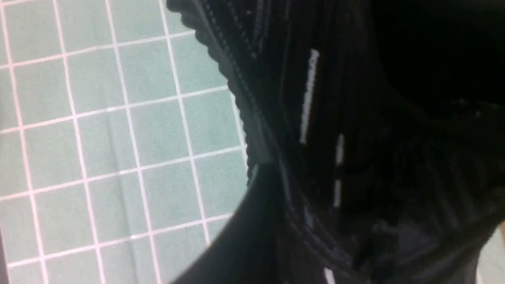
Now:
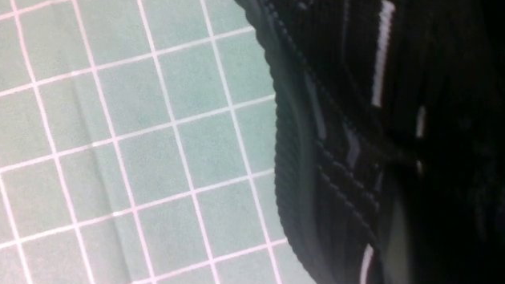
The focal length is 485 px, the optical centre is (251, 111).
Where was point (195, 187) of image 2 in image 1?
[206, 216]
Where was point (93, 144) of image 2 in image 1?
[120, 172]
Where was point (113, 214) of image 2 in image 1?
[131, 237]
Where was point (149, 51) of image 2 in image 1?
[175, 94]
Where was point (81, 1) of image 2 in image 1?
[122, 48]
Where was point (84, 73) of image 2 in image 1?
[118, 109]
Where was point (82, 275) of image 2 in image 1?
out of view
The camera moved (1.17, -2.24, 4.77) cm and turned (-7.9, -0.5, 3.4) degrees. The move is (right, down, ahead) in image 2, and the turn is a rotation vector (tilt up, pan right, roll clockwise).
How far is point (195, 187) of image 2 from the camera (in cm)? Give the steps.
In image 1: (206, 216)
Lens distortion: small
Corrected for the turn = (206, 216) rotated by (7.9, 0.5, -3.4) degrees = (215, 150)
Shift in y = 150 − 187 = -37 px
Pixels from centre = 150 − 111 = 39 px
Depth = (focal length × move down − pixels from centre × move ahead) / shift = (485 × (-2.24) − 39 × 4.77) / (-37) = (-1086.4 − 186.03) / (-37) = -1272.43 / (-37) = 34.4 cm
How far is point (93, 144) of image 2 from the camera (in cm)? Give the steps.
In image 1: (120, 172)
Lens distortion: small
Corrected for the turn = (120, 172) rotated by (7.9, 0.5, -3.4) degrees = (127, 112)
Shift in x = 127 − 93 = 34 px
Pixels from centre = 127 − 251 = -124 px
Depth = (focal length × move right − pixels from centre × move ahead) / shift = (485 × 1.17 − (-124) × 4.77) / 34 = (567.45 − (-591.48)) / 34 = 1158.93 / 34 = 34.1 cm
